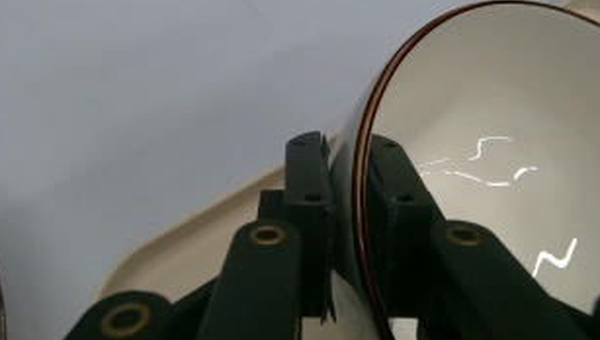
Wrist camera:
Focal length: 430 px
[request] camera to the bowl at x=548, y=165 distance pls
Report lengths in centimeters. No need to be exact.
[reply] 12
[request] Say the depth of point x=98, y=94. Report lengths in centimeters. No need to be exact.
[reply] 20
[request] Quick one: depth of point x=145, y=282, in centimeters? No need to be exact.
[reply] 17
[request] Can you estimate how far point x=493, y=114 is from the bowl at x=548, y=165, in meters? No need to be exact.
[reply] 0.02
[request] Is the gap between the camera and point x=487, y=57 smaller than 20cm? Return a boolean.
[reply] true
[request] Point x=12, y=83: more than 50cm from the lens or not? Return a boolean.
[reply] false
